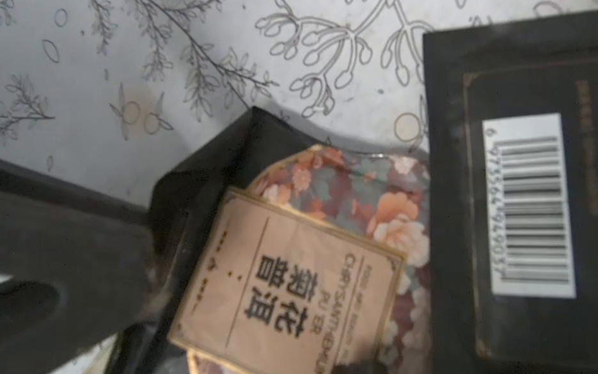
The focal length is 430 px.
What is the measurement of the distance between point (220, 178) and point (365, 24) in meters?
0.054

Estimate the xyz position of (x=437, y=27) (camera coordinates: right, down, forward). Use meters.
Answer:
(0.035, -0.038, 0.102)

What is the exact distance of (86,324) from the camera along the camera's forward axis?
0.090 m

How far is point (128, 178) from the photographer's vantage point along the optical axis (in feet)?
0.469

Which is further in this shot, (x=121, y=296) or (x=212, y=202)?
(x=212, y=202)

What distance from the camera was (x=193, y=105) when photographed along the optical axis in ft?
0.438

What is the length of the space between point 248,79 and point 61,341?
0.237ft

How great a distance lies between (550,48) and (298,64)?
0.211ft

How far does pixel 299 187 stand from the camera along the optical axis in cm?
10.7

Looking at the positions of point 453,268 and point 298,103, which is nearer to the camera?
point 453,268

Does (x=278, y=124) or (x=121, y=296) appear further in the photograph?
(x=278, y=124)

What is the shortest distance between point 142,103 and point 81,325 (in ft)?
0.236

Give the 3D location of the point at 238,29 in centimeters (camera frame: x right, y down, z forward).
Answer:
(-1.7, -4.4, 12.8)

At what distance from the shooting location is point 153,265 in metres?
0.094

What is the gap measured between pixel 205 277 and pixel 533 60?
3.61 inches

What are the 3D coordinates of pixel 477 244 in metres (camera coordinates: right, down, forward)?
(0.040, 0.012, 0.093)

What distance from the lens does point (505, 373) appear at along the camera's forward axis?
3.47 inches

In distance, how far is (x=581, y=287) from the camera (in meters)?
0.082

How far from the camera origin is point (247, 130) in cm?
11.7

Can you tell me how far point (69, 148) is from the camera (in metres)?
0.154
